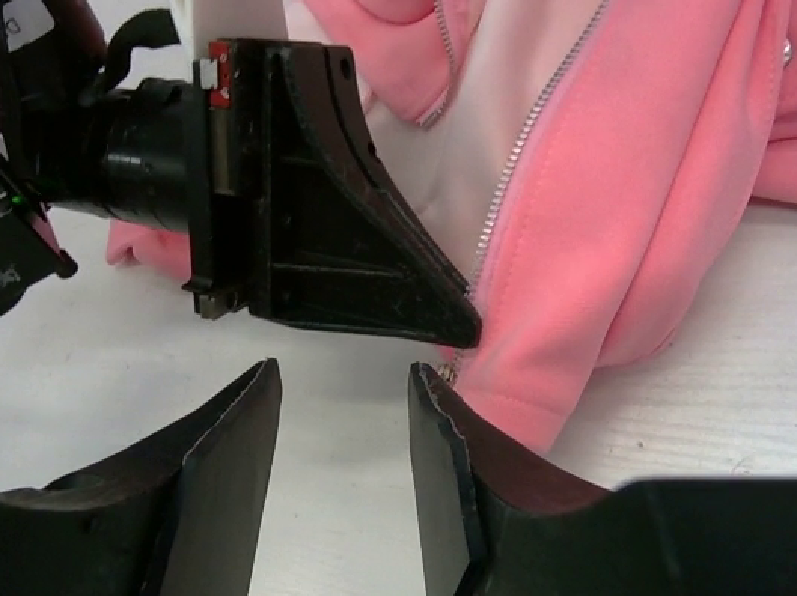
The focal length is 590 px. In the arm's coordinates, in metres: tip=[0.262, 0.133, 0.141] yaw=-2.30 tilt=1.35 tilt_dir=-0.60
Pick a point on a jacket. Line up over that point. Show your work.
Jacket: pixel (609, 137)
Going straight down, the gripper lands at: (497, 460)
Error right in the picture ≈ 0.069 m
Error up in the picture ≈ 0.089 m
Picture right, in the arm's axes = (cos(yaw), sin(yaw)) = (cos(-2.30), sin(-2.30)) = (-0.666, -0.746)
Picture up, in the arm's axes = (-sin(yaw), cos(yaw)) = (0.746, -0.666)
Move = error right * picture right + error up * picture up = 0.069 * (-0.666, -0.746) + 0.089 * (0.746, -0.666) = (0.020, -0.111) m
Goal = tip + move = (0.262, 0.133) + (0.020, -0.111) = (0.282, 0.022) m
Length of the move = sqrt(0.020^2 + (-0.111)^2) = 0.113 m
Lined up before the move (within 0.02 m)? 0.113 >= 0.02, so no
